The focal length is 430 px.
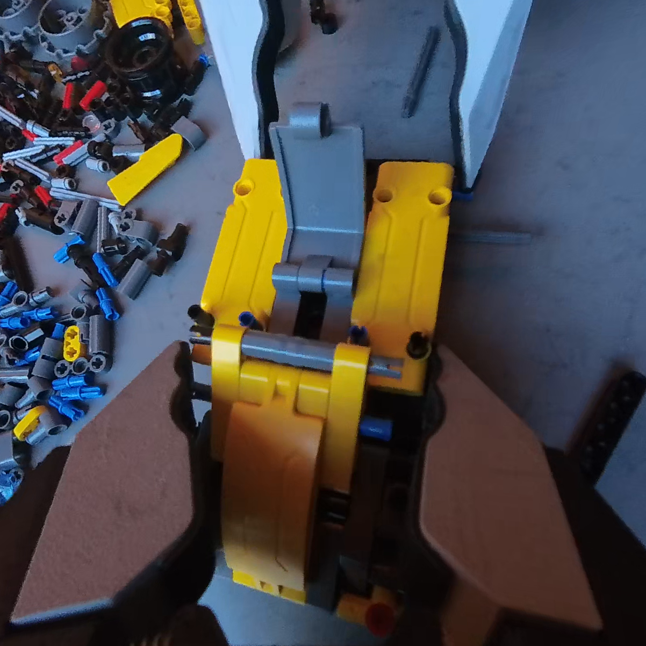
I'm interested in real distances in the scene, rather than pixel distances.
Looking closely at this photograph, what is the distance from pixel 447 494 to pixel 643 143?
16.2 centimetres

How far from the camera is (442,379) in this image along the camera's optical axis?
109 mm

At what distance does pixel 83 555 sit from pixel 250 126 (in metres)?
0.14

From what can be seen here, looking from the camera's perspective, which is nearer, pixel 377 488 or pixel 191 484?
pixel 191 484

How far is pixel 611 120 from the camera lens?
176 millimetres

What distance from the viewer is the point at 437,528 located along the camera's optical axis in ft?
0.23

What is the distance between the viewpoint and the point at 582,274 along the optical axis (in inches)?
6.13

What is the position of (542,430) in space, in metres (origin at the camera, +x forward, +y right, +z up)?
(0.138, 0.071, -0.035)

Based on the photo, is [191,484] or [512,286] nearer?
[191,484]

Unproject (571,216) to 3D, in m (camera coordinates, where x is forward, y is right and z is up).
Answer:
(0.165, 0.088, 0.036)

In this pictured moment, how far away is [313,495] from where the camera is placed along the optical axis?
0.337 ft

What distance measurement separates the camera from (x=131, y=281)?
17.8cm

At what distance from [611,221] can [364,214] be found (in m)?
0.09

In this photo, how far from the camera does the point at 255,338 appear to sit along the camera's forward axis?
0.353 feet

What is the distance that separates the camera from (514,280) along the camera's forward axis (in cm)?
15.9

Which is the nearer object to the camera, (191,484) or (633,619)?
(633,619)

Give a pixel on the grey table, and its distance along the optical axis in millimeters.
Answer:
(576,202), 166 millimeters
